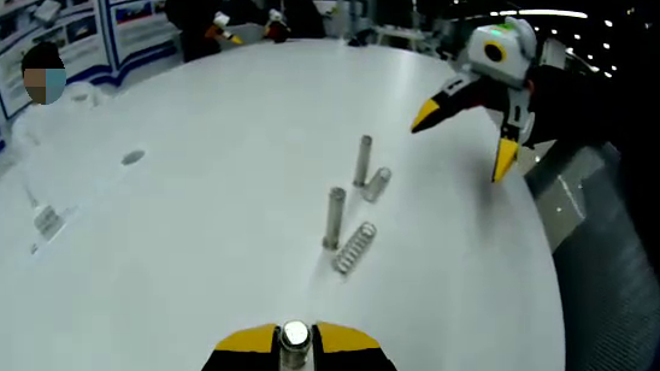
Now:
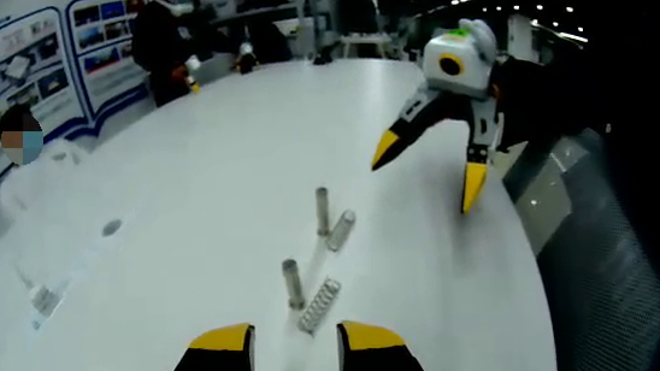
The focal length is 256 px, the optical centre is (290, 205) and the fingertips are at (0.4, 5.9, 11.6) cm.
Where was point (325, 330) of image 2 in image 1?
[358, 274]
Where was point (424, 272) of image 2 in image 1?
[452, 236]
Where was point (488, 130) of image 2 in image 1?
[521, 117]
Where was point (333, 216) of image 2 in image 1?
[368, 171]
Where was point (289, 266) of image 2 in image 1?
[336, 194]
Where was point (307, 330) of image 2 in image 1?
[341, 271]
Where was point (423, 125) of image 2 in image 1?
[460, 105]
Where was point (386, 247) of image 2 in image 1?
[417, 207]
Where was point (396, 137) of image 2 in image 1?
[437, 107]
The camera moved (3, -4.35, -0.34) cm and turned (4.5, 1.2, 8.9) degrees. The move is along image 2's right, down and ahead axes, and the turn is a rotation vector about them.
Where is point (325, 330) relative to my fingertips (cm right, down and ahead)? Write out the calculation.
In image 1: (358, 274)
Lens distortion: too large to triangulate
Estimated depth ≈ 19.4 cm
Right of the camera ≈ 2.9 cm
Down from the camera ≈ 10.5 cm
Offset = (right, down, depth) - fingertips = (2.9, 10.5, 19.4) - (0.4, 5.9, 11.6) = (2.5, 4.6, 7.8) cm
Between the fingers? no
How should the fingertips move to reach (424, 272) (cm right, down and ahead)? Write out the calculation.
In image 1: (452, 236)
Lens distortion: too large to triangulate
Estimated depth ≈ 22.1 cm
Right of the camera ≈ 13.2 cm
Down from the camera ≈ 6.6 cm
Offset = (right, down, depth) - fingertips = (13.2, 6.6, 22.1) - (0.4, 5.9, 11.6) = (12.8, 0.7, 10.5) cm
Between the fingers? no
